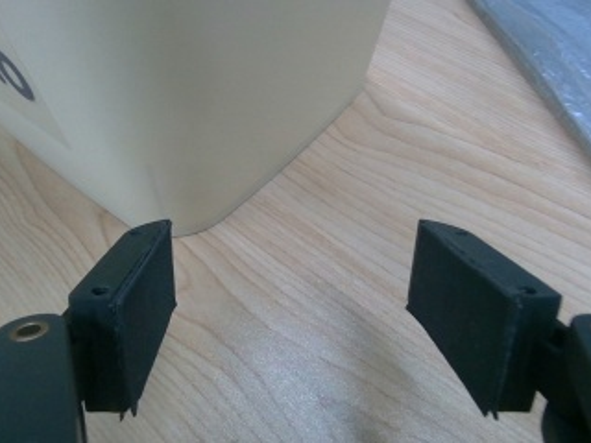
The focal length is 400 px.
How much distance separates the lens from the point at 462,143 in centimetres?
17.9

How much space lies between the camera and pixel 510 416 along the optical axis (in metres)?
0.111

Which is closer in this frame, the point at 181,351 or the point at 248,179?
the point at 181,351

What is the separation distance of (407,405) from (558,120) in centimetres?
15.4

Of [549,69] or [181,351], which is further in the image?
[549,69]

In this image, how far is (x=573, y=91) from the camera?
7.68 inches

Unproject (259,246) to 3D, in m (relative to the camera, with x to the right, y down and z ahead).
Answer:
(-0.013, 0.009, 0.139)

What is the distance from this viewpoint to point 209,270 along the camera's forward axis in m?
0.131

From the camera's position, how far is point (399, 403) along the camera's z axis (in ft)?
0.374

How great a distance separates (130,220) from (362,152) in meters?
0.097

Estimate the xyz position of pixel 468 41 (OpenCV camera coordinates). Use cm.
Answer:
(9.4, -9.9, 22.9)

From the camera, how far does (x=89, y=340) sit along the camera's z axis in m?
0.064

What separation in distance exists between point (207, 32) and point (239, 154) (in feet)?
0.152

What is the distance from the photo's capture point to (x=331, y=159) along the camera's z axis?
166mm

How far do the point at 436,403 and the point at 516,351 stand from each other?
0.173ft

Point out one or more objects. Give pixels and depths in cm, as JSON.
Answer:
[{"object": "bin wall", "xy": [174, 102], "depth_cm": 9.6}]

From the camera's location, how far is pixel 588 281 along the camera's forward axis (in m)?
0.144

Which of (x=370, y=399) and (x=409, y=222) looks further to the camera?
(x=409, y=222)
